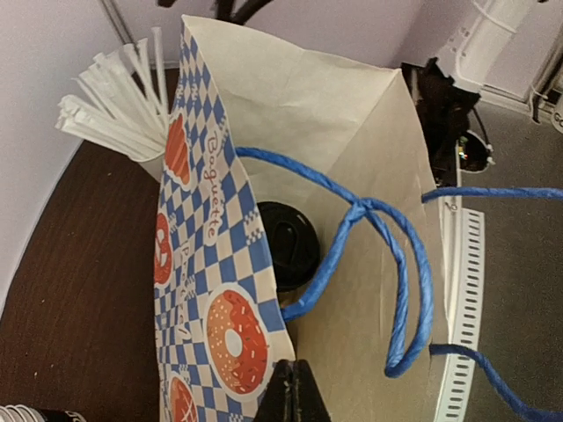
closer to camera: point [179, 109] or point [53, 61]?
point [179, 109]
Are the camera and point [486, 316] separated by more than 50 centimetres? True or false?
false
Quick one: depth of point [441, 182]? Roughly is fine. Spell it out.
forty-one centimetres
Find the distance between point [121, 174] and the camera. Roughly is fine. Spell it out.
fifty centimetres
